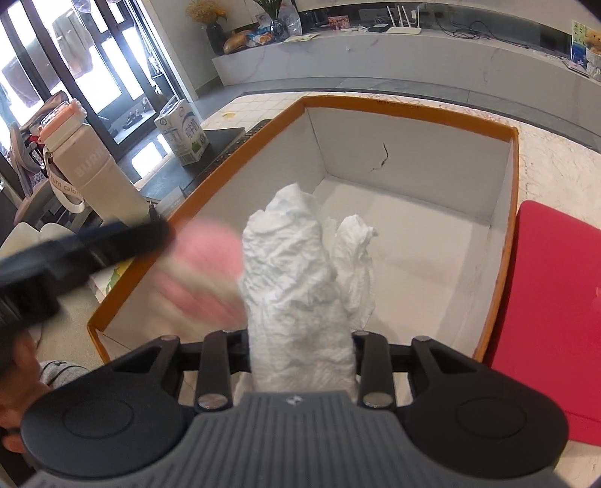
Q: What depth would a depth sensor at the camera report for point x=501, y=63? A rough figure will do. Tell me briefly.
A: Looks like 88 centimeters.
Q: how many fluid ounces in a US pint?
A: 16 fl oz
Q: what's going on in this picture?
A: A black gripper has hold of a crumpled white item above an open box with a white interior and orange-brown rim, with a blurry pink item, a bottle and a carton off to the left and a red flat item on the right.
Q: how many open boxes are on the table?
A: There's one open box.
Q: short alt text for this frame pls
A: A gripper holds something crumpled and white over an open box on a cluttered table.
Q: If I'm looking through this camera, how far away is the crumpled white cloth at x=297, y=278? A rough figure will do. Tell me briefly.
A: About 10 centimeters.
